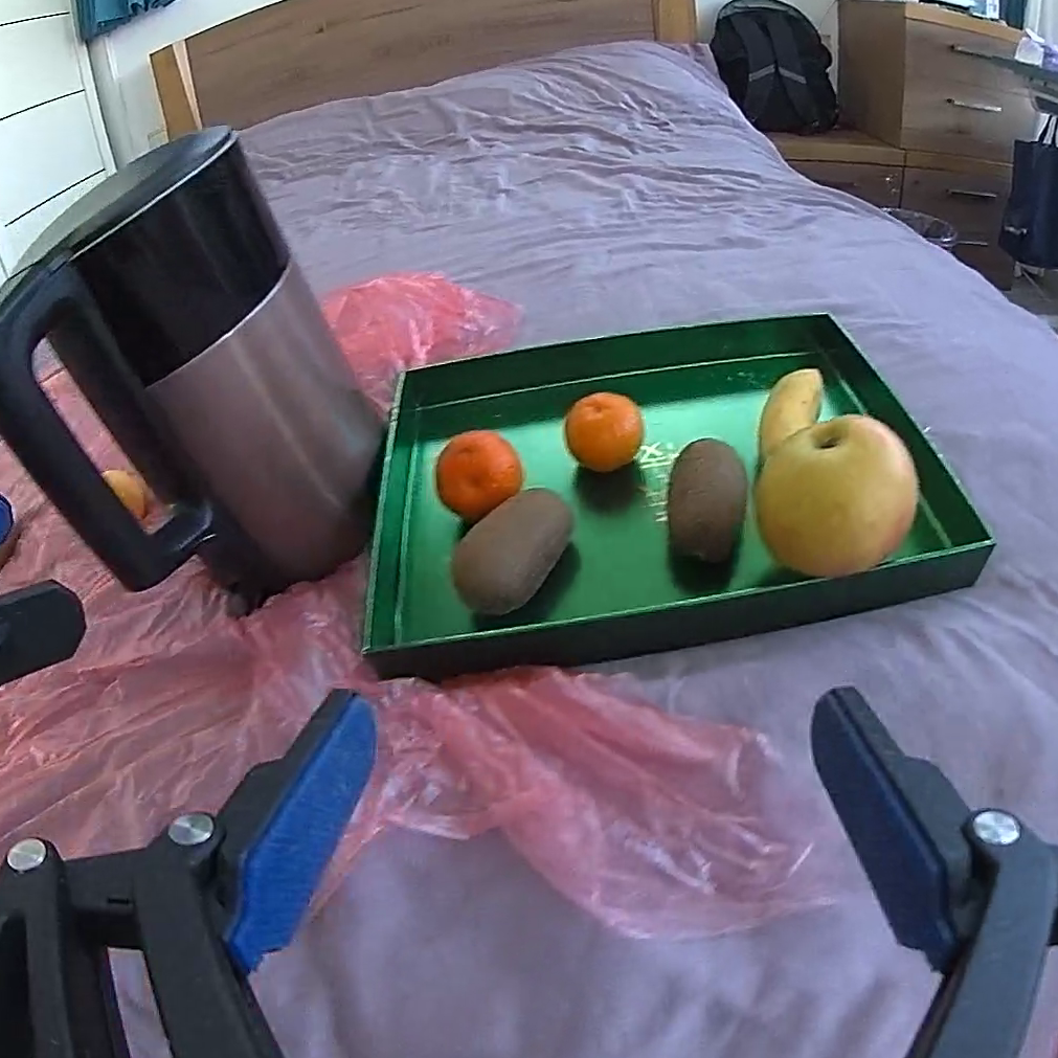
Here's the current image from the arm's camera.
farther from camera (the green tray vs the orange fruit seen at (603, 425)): the orange fruit
